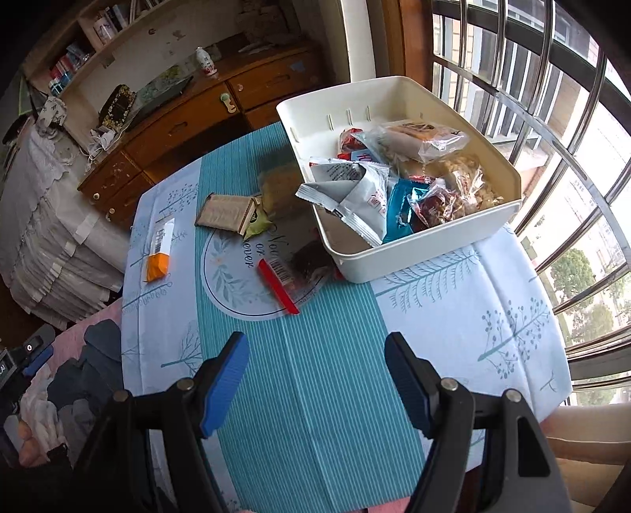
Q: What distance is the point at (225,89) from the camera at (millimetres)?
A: 623 millimetres.
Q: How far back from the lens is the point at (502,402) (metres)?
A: 0.058 metres.
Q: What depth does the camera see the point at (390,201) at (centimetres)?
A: 22.9 centimetres.
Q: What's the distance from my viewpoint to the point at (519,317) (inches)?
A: 8.3 inches.
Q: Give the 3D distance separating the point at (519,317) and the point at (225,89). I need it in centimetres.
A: 98.3 centimetres.
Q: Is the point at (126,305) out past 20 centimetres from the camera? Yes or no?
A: Yes.
